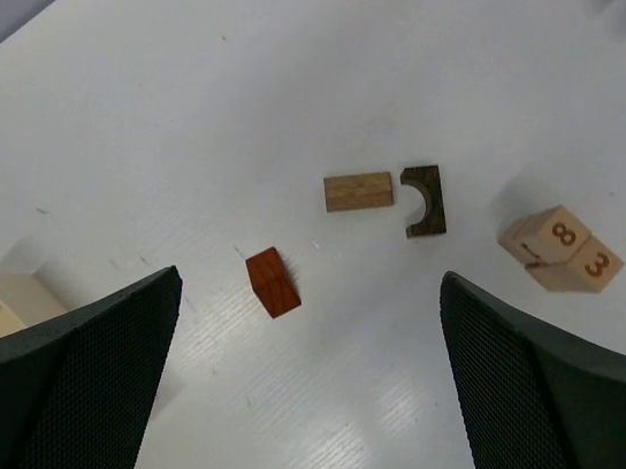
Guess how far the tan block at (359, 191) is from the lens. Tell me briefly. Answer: Looks like 39.9cm.
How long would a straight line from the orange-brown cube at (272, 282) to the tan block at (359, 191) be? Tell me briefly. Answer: Roughly 11.0cm.
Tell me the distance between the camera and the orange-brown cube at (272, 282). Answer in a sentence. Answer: It's about 38.2cm away.
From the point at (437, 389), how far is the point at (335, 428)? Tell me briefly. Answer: About 9.6cm.
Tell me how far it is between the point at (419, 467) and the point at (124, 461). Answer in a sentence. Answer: I'd say 33.9cm.
